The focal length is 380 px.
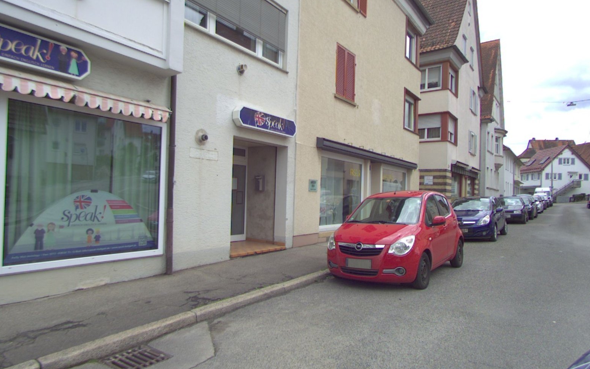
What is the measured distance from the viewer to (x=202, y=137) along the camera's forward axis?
6.87 m

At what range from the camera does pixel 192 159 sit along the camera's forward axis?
6.81 metres

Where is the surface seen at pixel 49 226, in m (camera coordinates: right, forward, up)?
(-3.28, 4.82, -0.54)

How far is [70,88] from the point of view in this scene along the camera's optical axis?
4.75 m

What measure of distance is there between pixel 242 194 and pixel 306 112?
267 centimetres

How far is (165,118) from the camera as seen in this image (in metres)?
6.31

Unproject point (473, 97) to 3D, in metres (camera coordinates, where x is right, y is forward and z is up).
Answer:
(12.29, 26.92, 5.81)

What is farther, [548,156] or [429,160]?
[548,156]

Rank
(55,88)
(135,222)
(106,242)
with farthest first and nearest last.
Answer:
1. (135,222)
2. (106,242)
3. (55,88)

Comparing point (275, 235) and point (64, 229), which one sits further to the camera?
point (275, 235)

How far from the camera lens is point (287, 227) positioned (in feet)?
30.2

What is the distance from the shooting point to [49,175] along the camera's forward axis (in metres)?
4.88

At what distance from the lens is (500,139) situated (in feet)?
125

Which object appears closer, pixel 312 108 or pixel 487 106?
pixel 312 108

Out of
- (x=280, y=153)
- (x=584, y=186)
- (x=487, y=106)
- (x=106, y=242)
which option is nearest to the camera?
(x=106, y=242)

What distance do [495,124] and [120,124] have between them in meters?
37.3

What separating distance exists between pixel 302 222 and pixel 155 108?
504 centimetres

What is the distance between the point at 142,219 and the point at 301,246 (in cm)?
445

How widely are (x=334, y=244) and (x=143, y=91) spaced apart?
13.3 feet

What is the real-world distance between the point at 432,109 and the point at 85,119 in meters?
20.8

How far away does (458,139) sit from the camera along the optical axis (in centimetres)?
2381

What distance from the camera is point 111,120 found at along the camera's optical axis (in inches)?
223

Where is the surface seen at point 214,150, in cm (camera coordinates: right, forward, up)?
(-158, 722, 64)
